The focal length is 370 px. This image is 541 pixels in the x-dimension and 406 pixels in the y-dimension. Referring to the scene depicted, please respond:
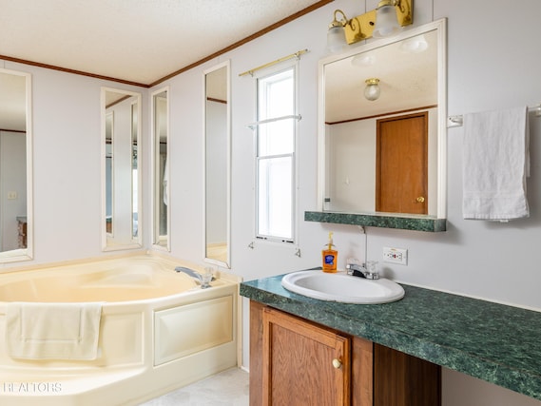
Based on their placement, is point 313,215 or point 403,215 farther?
point 313,215

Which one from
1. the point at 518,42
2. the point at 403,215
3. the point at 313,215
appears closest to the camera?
the point at 518,42

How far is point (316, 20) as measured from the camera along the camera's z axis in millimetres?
2145

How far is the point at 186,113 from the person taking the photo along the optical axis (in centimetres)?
328

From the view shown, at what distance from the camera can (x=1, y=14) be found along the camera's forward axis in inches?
91.5

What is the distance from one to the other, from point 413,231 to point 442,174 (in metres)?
0.30

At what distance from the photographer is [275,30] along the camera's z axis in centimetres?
242

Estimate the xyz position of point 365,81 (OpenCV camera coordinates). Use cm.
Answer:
(49, -63, 190)

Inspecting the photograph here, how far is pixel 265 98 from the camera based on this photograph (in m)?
2.54

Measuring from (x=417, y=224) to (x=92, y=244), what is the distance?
3.03 meters

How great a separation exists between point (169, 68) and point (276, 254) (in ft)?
6.56

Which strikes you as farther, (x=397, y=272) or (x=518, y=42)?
(x=397, y=272)

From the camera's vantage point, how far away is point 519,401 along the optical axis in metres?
1.39

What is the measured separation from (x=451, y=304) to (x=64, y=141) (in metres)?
3.33

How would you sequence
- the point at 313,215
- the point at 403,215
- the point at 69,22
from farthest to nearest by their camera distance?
the point at 69,22 > the point at 313,215 > the point at 403,215

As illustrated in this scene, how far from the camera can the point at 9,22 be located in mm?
2425

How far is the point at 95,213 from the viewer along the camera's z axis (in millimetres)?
3526

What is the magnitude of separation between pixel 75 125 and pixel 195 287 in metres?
1.92

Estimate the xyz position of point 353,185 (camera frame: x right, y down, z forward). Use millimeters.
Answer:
(443, -92, 1959)

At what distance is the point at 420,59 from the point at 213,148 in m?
1.75

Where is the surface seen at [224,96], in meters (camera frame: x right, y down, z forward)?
(-0.35, -0.82, 2.84)

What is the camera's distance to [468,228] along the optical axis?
1.52 meters

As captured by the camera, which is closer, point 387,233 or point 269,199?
point 387,233
